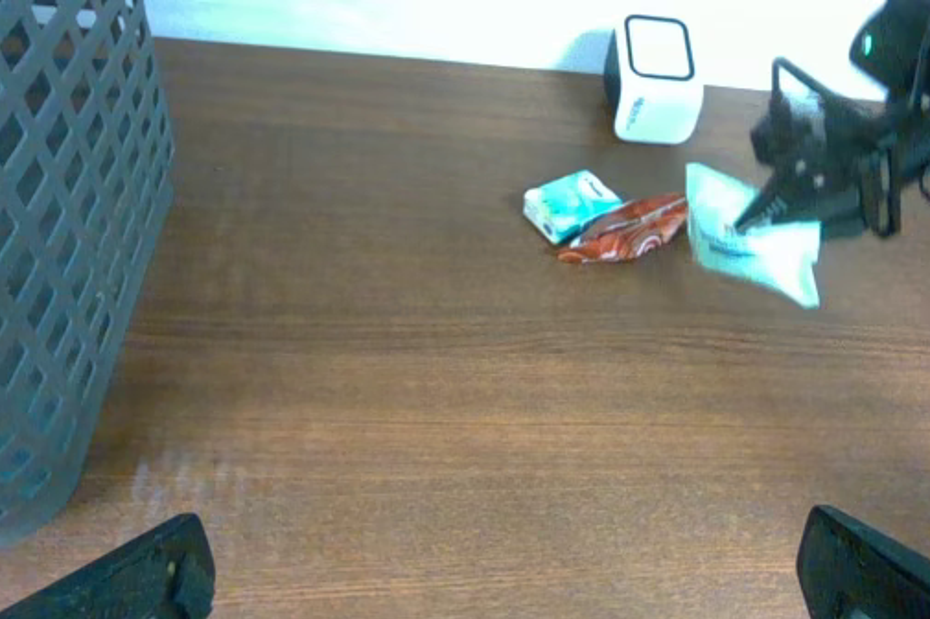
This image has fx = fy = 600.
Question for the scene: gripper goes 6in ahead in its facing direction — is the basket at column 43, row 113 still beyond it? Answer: yes
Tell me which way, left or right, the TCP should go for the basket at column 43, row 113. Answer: left
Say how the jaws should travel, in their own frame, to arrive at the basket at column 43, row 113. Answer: 8.6in left / 1.7in up / 8.7in forward
